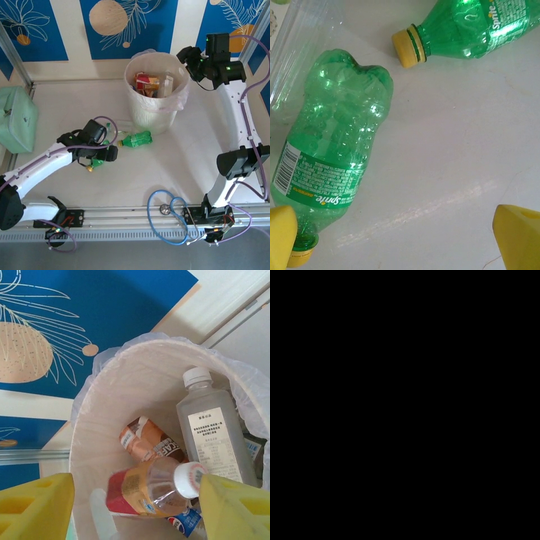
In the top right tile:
Relative to where the gripper currently aims, the green Sprite bottle at [331, 146] lies 1.5 in to the left and 0.2 in up.
Moving straight along its axis, the tool tip reaches the level of the green Sprite bottle at [331, 146] after 2.0 in.
